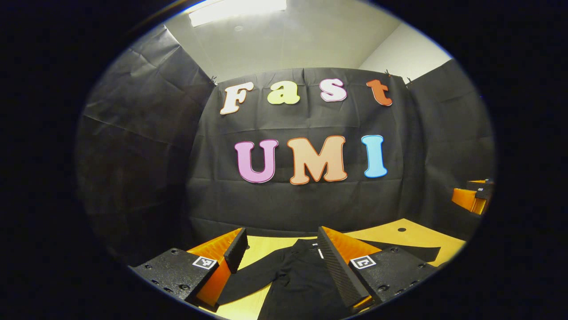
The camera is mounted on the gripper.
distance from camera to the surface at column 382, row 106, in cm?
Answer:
Roughly 71.5 centimetres from the viewpoint.
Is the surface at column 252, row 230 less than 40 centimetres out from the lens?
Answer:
no
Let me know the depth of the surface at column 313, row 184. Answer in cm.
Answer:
The depth is 74.8 centimetres.
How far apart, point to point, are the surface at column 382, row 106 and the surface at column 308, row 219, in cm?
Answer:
96.5 centimetres or so.
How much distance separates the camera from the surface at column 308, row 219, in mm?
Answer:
It's 734 millimetres away.
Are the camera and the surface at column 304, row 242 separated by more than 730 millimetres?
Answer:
no
